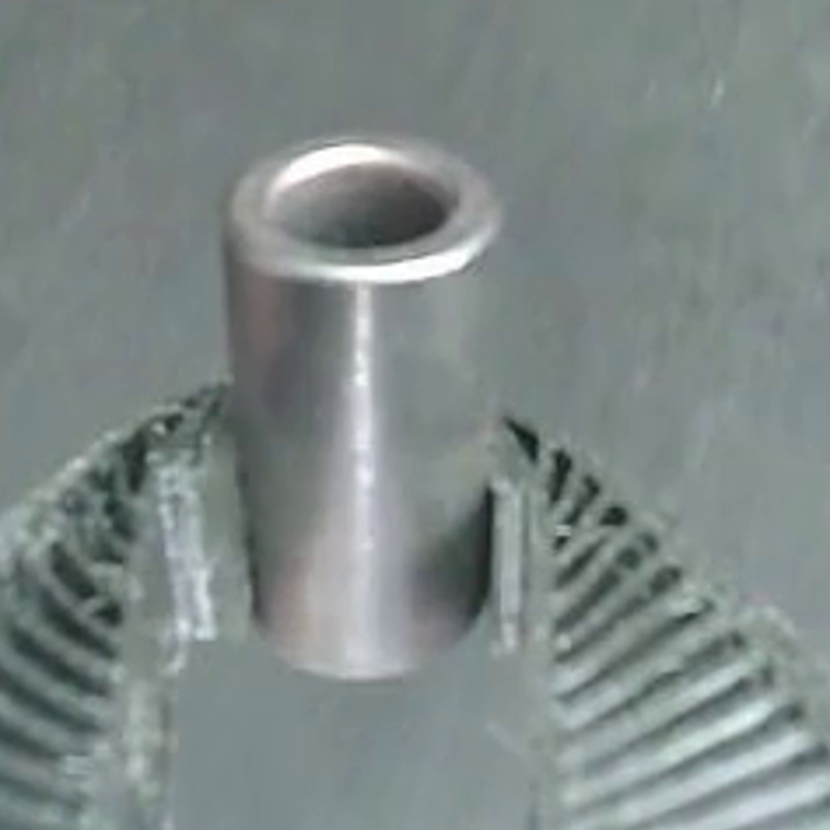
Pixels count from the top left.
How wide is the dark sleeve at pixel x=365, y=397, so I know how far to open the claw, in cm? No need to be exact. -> I'd say 2cm.
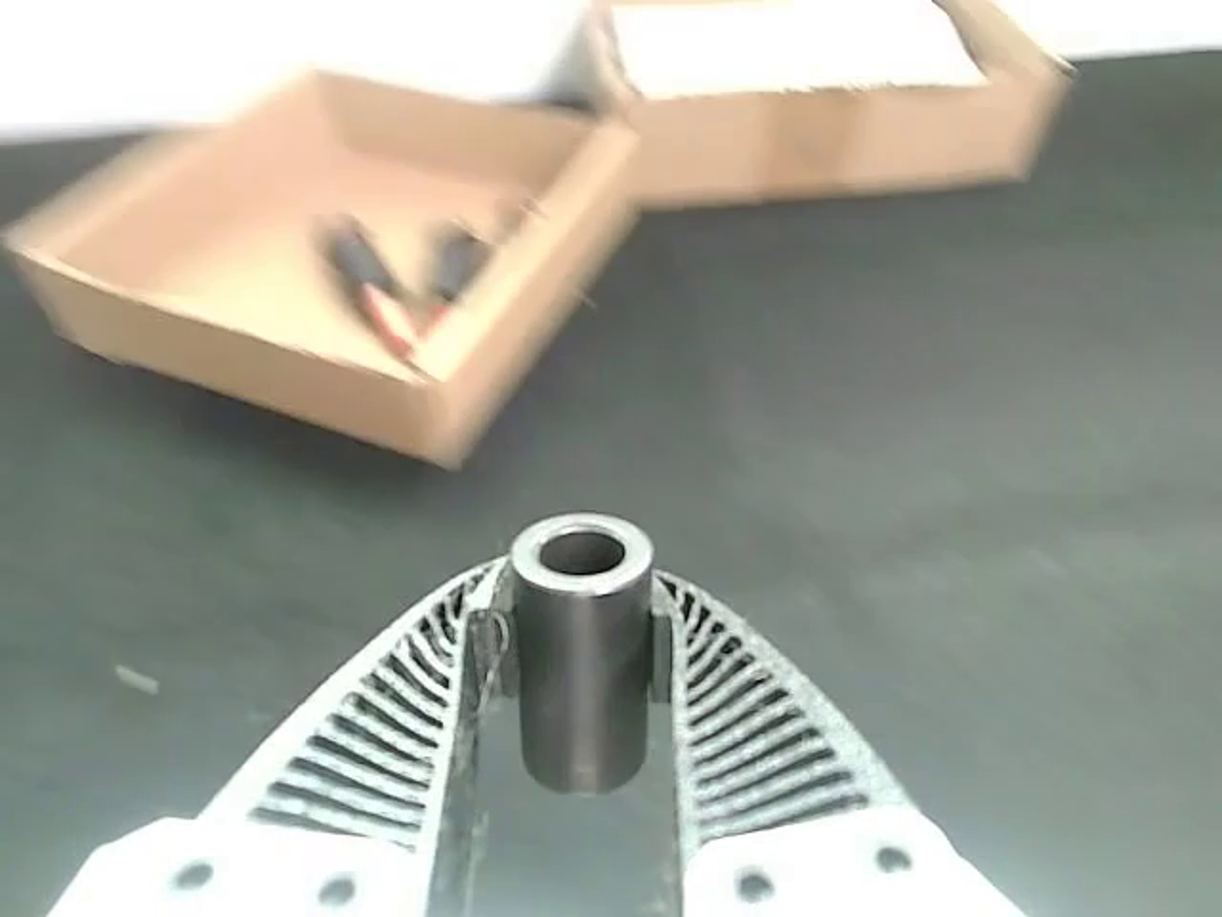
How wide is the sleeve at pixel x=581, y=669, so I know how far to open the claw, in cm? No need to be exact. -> I'd say 2cm.
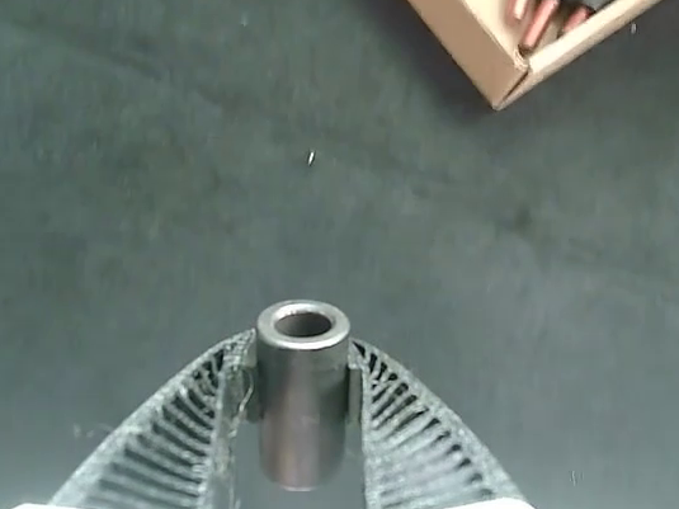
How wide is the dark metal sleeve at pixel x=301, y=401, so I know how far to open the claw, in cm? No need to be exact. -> I'd say 2cm.
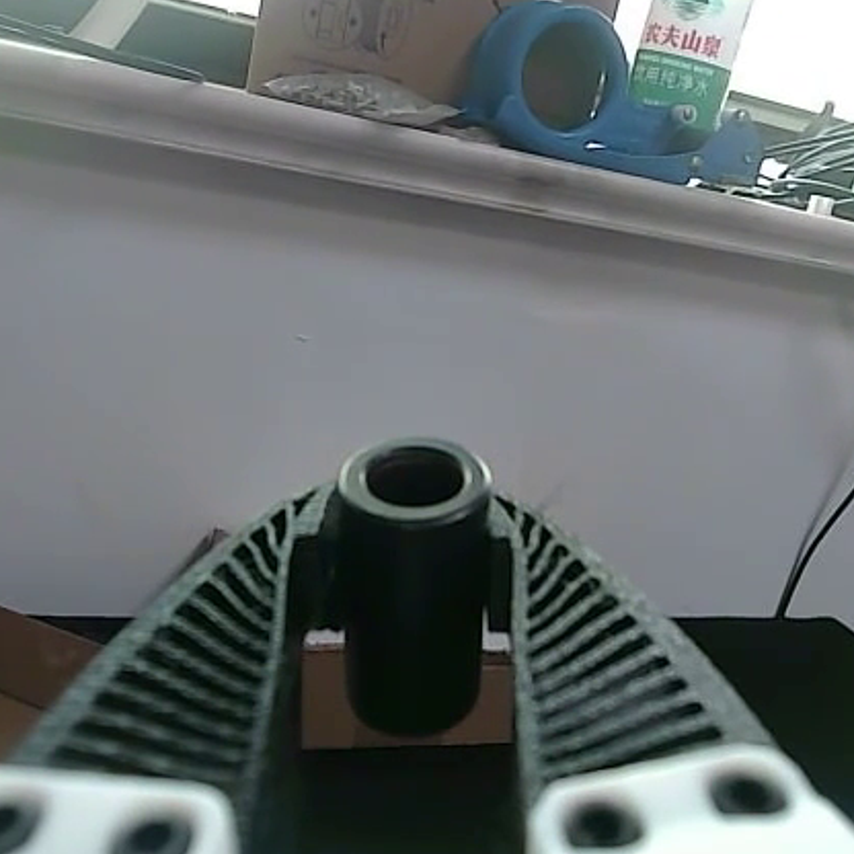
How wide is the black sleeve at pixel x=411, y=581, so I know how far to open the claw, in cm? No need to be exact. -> I'd say 2cm.
